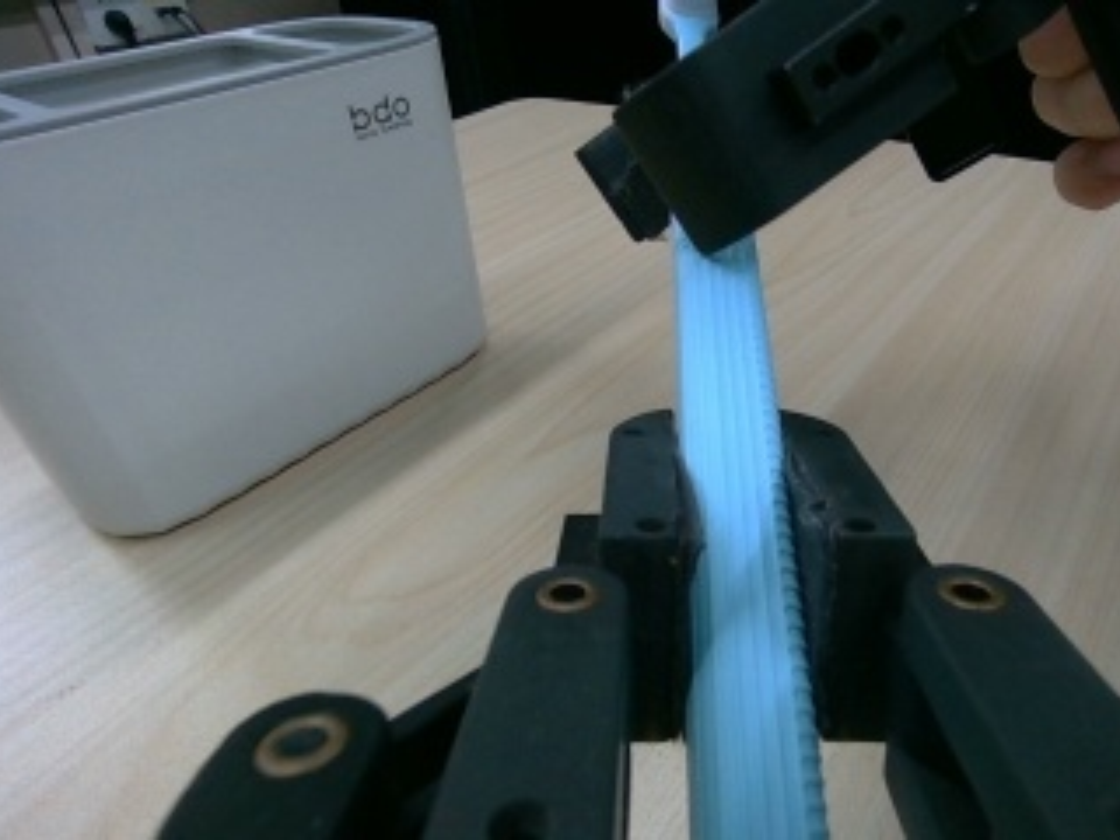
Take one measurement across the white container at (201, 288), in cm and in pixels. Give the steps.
Physical span ≈ 14.0 cm
Edges: (156, 48), (236, 493)
Span in pixels = √((236 - 156)² + (493 - 48)²) = 452 px
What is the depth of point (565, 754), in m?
0.052
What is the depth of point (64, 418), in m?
0.188
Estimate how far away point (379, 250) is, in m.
0.233
